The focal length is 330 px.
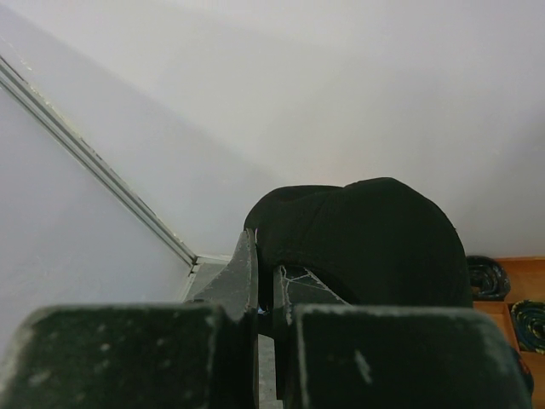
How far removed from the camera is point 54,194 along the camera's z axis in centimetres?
73.0

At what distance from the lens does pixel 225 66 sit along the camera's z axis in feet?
1.593

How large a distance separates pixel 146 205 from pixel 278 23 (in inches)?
25.64

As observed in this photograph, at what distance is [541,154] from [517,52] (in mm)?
158

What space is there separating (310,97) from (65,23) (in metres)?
0.404

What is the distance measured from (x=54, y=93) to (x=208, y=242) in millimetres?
516

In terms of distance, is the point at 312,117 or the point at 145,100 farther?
the point at 145,100

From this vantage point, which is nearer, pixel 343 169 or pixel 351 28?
pixel 351 28

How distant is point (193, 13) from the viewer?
439 millimetres

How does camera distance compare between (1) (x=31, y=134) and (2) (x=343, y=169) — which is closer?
(2) (x=343, y=169)

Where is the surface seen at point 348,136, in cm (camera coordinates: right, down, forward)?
(11.7, -10.6, 51.1)

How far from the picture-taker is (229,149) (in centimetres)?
62.0

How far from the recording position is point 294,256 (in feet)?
0.376

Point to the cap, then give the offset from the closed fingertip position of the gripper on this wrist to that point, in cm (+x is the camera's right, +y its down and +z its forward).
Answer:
(375,239), offset (4.5, -0.3, -1.1)

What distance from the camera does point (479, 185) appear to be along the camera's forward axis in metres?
0.507

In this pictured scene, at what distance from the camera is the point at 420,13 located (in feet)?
1.190

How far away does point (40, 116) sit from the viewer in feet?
2.280

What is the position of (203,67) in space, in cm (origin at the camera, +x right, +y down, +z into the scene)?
(-10.3, -20.8, 49.9)
